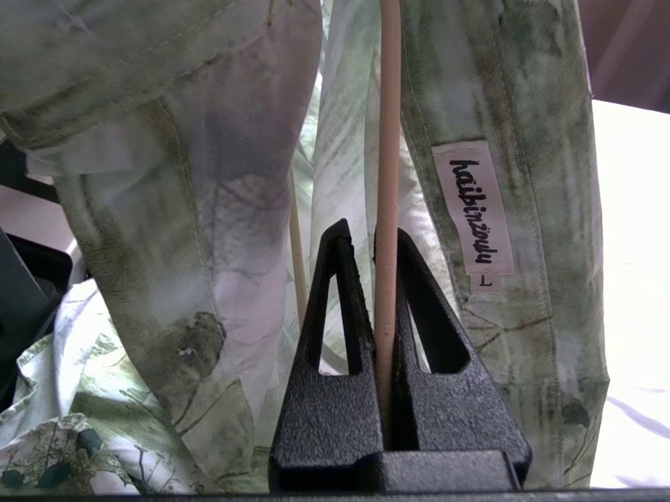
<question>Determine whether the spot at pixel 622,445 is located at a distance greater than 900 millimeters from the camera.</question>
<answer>No.</answer>
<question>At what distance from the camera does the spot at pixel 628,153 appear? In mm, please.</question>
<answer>640 millimeters.</answer>
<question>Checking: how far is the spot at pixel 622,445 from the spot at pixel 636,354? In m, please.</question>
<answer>0.099 meters.</answer>
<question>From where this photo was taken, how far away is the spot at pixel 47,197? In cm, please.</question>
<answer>50.5 centimeters.</answer>
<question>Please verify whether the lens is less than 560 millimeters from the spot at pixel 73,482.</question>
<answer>Yes.</answer>
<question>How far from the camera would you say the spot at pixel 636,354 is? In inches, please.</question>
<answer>17.3 inches.</answer>
